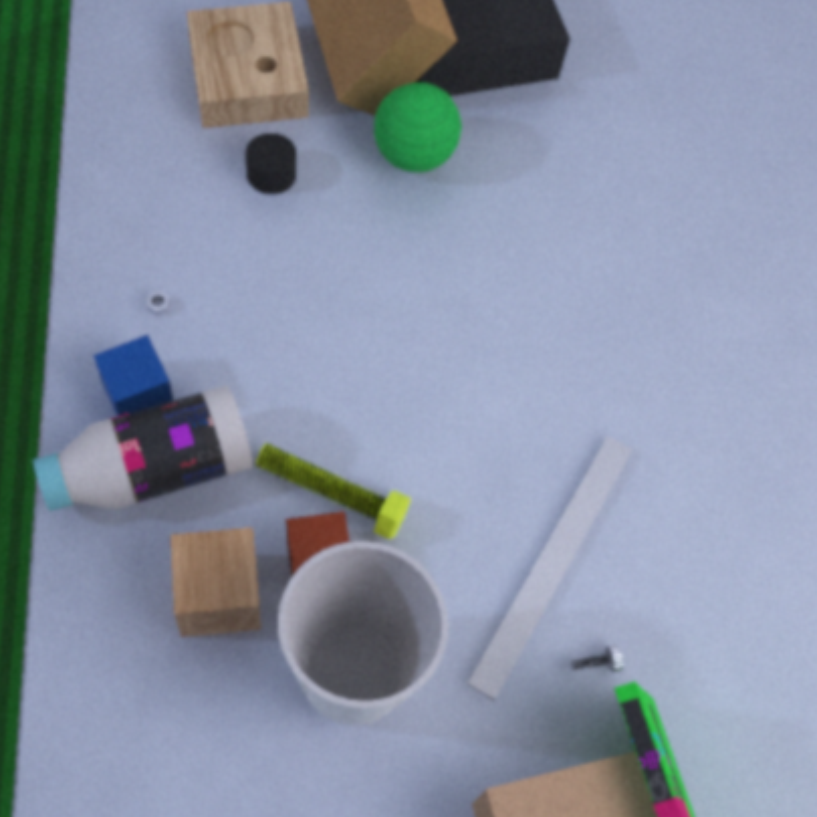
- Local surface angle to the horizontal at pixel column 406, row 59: 90°
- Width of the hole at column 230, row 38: 32 mm
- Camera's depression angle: 63°
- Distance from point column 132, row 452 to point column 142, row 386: 50 mm
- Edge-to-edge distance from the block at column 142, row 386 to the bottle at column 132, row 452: 8 mm
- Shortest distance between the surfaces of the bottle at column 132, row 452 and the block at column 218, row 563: 32 mm
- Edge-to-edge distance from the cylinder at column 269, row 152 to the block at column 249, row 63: 27 mm
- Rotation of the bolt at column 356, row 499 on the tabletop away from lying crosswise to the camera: 24°
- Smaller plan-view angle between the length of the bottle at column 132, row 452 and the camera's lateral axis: 21°
